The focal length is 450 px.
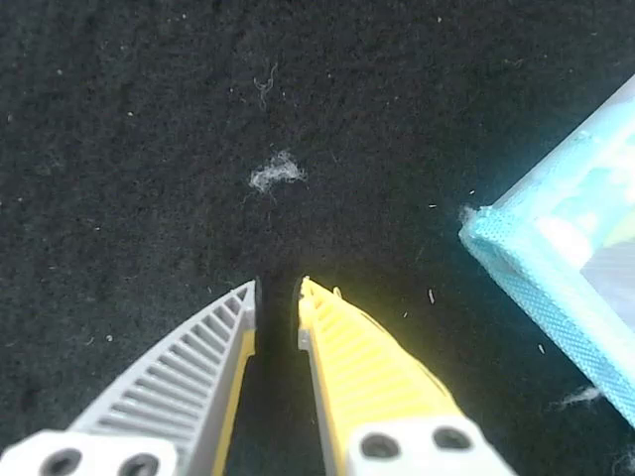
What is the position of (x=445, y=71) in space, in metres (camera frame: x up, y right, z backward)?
(0.053, 0.046, -0.150)

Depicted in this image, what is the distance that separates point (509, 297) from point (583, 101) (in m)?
0.072

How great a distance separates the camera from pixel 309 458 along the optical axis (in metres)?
0.135

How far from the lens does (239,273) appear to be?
138 mm

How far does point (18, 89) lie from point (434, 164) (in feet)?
0.431

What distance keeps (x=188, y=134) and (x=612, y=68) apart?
5.75 inches

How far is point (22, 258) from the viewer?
0.133m

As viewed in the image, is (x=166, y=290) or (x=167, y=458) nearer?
(x=167, y=458)

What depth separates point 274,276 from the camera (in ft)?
0.456

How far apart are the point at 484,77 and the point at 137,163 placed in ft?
0.381

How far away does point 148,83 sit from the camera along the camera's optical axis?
0.141 metres

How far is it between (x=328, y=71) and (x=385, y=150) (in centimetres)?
3.1

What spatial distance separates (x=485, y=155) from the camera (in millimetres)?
149

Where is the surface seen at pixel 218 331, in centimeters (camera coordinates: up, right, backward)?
(-2.3, -2.0, -10.5)

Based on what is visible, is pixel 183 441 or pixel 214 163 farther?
pixel 214 163

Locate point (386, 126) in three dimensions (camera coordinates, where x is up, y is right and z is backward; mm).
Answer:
(34, 26, -147)

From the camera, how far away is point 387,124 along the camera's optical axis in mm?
147

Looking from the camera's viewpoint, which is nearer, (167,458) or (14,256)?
(167,458)

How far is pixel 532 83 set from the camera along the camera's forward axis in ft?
0.501

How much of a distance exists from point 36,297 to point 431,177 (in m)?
0.126

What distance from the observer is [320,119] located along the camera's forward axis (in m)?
0.145
